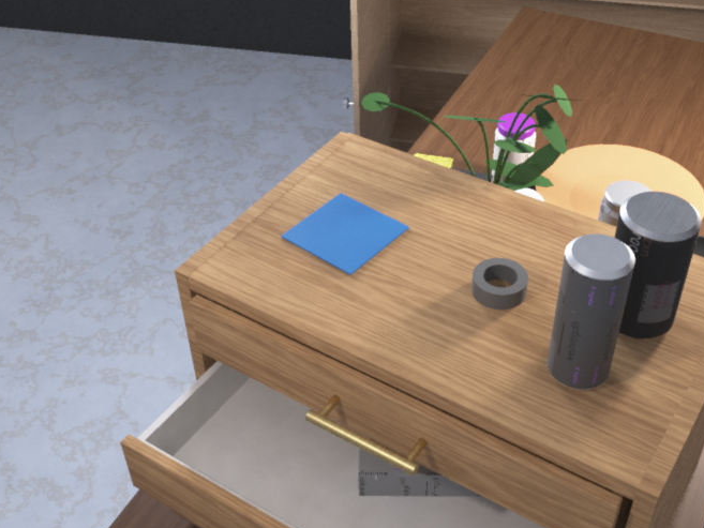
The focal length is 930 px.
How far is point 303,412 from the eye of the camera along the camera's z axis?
1.00m

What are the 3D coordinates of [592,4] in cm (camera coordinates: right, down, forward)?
(65.2, -70.4, 250.8)

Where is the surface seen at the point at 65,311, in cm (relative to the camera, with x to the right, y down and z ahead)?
(-78.4, 12.9, 257.4)

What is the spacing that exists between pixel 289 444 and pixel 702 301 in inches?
17.13

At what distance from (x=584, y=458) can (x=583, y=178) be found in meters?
0.83

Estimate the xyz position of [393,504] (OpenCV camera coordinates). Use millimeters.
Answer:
(41, 236, 915)

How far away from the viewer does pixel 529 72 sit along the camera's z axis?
1.75 meters

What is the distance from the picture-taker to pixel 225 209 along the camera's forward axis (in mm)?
2899

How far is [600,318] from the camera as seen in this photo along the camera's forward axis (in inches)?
28.54

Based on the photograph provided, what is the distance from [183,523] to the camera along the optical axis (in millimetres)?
1035

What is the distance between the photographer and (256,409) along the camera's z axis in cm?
101.1

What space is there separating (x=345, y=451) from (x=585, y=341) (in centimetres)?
32.3

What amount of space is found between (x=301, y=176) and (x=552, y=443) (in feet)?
1.41

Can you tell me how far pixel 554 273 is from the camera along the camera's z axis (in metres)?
0.90

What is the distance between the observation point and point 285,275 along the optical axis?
90.4 centimetres

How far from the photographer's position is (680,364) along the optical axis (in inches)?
31.67
